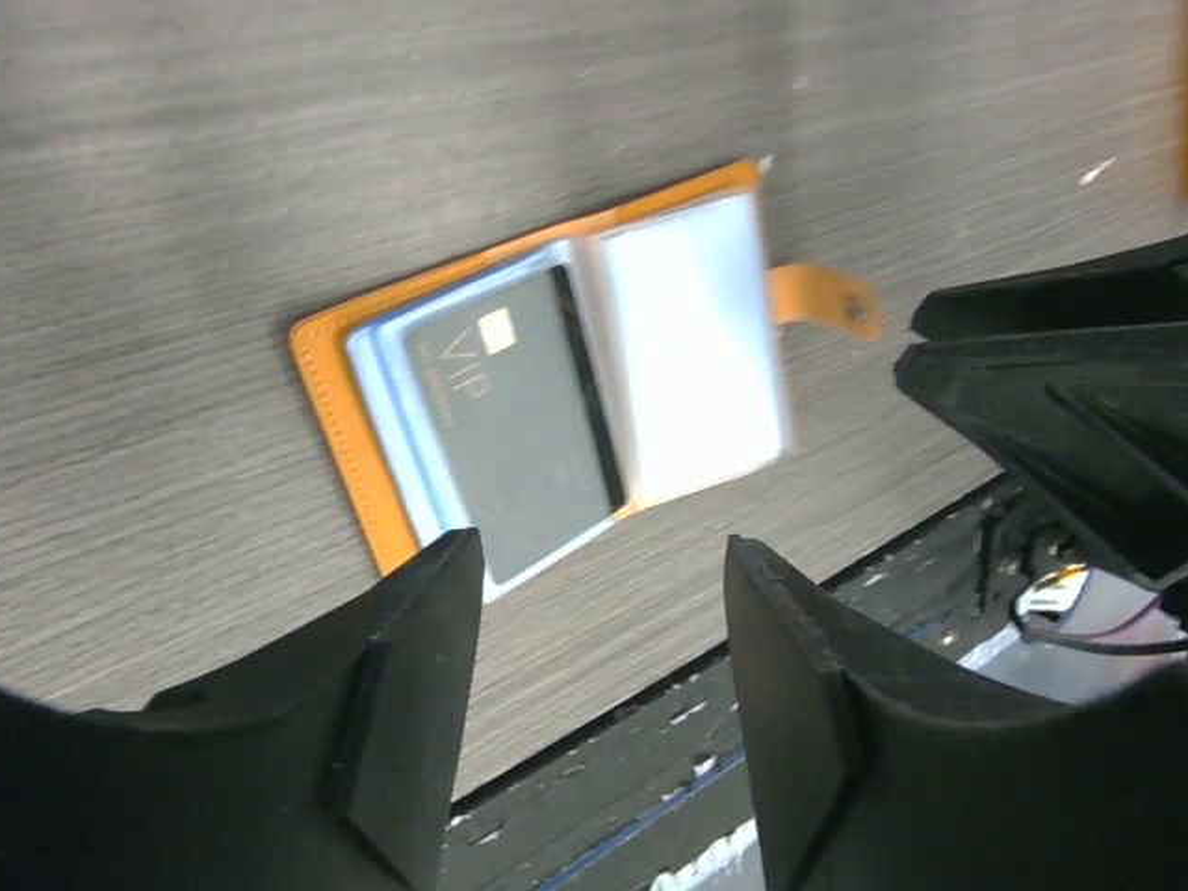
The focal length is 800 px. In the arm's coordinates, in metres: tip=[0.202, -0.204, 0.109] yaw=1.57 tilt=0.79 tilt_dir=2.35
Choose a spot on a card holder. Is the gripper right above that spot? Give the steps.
Card holder: at (546, 381)
Where the gripper would land: (408, 424)
Offset right in the picture: about 0.043 m
Offset up in the picture: about 0.005 m
Picture right, in the arm's axes = (cos(yaw), sin(yaw)) = (cos(1.57), sin(1.57)) = (0.001, 1.000)
Picture up, in the arm's axes = (-sin(yaw), cos(yaw)) = (-1.000, 0.001)
Move = offset right * picture right + offset up * picture up = 0.043 * (0.001, 1.000) + 0.005 * (-1.000, 0.001) = (-0.005, 0.043) m
New position = tip + move = (0.202, -0.204) + (-0.005, 0.043) = (0.197, -0.161) m
Distance to move = sqrt((-0.005)^2 + 0.043^2) = 0.043 m
Lined up (within 0.02 m)? 0.043 >= 0.02, so no
